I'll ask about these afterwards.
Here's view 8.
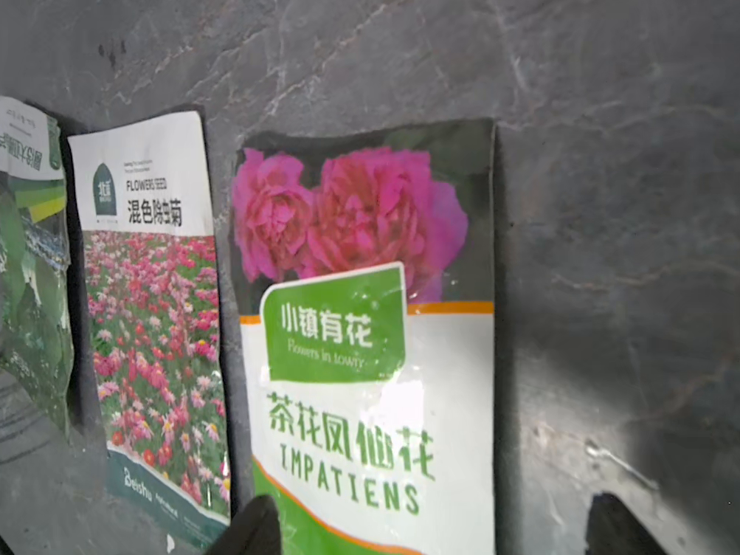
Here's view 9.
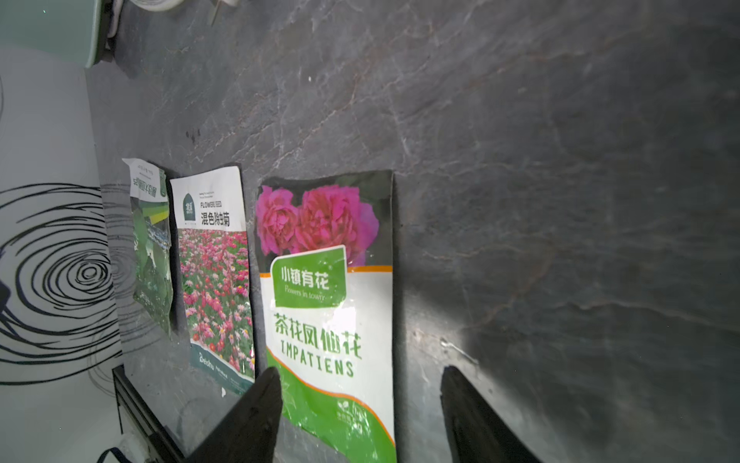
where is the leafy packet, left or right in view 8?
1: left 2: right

1

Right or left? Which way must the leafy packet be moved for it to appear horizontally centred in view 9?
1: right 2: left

1

